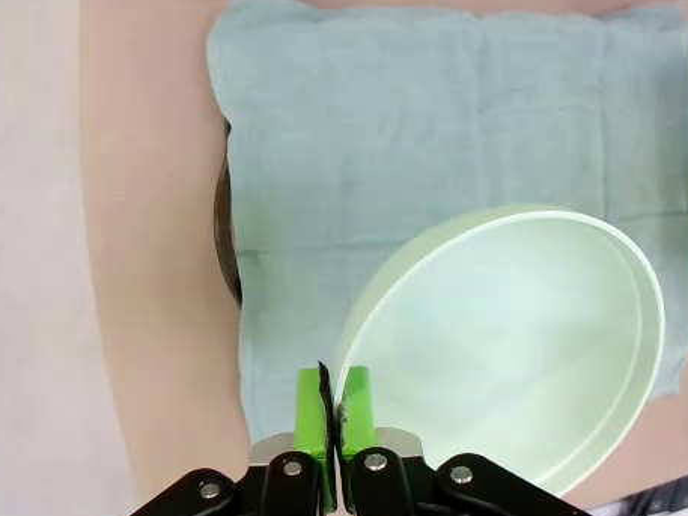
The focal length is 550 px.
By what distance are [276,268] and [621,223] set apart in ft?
0.956

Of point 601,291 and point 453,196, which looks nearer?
point 601,291

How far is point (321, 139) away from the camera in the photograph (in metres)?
0.399

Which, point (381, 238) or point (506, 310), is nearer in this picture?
point (506, 310)

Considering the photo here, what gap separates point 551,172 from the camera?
414 millimetres

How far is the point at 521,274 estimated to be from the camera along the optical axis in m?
0.165

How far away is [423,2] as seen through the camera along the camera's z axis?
39.6cm

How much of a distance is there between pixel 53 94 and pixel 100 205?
91.1cm

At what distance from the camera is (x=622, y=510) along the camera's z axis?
641 millimetres

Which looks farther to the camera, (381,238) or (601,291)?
(381,238)

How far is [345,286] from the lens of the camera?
0.416 metres

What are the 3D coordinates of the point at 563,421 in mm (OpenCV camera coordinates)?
(79, 60, 182)

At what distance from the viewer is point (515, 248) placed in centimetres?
15.9

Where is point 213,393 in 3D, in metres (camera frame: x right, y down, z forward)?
(-0.107, 0.110, 0.428)

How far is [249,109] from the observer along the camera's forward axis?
1.264ft

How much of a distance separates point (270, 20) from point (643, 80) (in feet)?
1.042

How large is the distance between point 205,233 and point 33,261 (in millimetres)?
960
